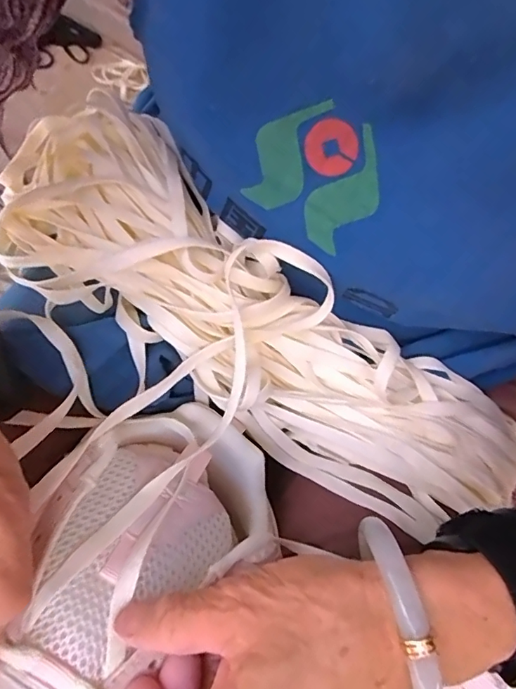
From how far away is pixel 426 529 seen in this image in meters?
0.256

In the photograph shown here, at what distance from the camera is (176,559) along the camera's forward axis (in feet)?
0.740

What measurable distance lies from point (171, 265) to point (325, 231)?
8.9cm

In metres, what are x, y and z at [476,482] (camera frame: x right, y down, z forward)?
(0.126, 0.080, 0.279)

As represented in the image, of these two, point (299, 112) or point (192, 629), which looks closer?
point (192, 629)

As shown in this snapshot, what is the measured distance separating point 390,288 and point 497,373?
115mm

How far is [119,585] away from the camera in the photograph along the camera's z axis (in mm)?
203

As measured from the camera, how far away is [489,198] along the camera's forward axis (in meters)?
0.210

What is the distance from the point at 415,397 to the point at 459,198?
115mm

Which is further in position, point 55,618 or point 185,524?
point 185,524

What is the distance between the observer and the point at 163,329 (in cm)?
27.3

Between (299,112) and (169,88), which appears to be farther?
(169,88)

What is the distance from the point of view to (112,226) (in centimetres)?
28.2

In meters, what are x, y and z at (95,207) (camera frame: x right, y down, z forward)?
(-0.090, -0.076, 0.279)

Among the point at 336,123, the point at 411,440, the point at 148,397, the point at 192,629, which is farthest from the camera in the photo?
the point at 411,440

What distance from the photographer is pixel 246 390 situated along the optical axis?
0.262 metres

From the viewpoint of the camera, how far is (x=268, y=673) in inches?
6.11

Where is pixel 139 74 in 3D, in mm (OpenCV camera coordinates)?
(-211, -482, 902)

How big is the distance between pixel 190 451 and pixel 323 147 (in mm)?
170

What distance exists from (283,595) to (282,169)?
0.625ft

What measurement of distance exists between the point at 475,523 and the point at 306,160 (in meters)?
0.180

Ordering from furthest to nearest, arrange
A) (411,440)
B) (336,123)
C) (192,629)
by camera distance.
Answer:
(411,440)
(336,123)
(192,629)

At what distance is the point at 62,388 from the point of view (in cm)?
26.2
